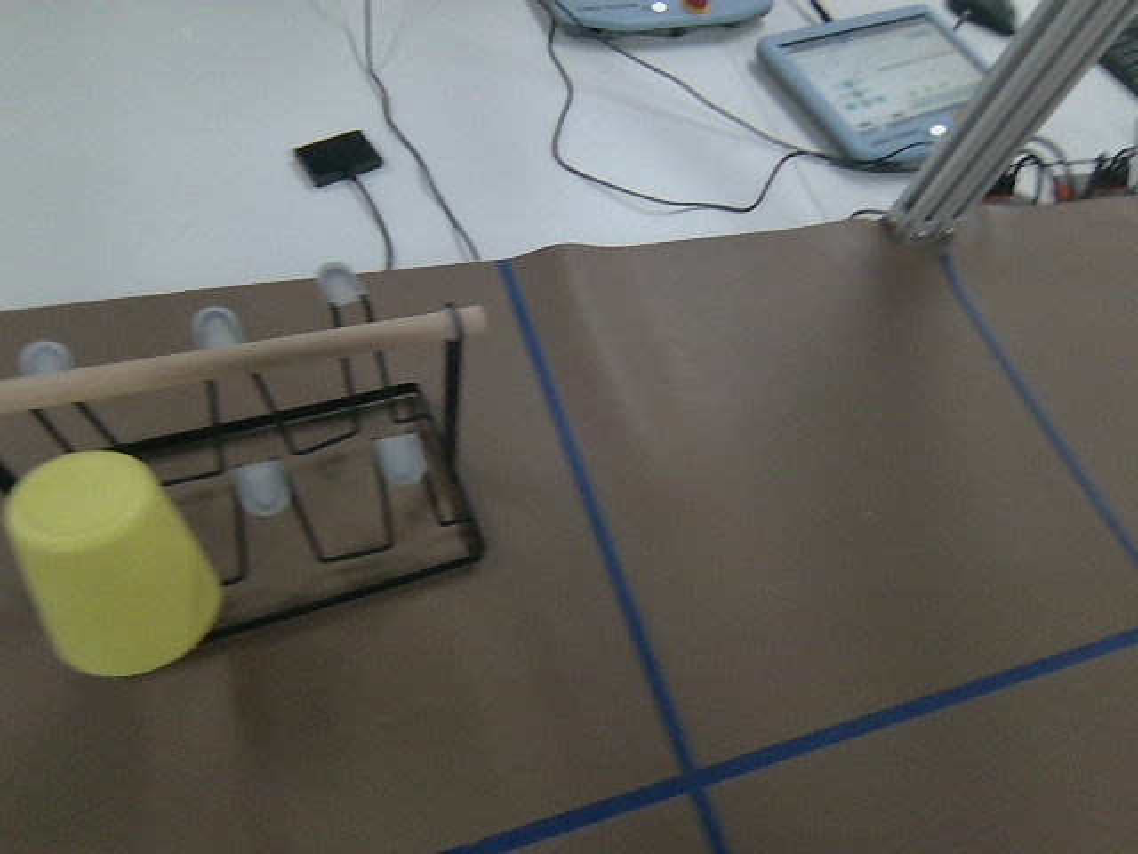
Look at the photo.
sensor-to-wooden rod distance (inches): 14
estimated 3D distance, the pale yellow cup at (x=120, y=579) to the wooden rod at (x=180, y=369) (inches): 4
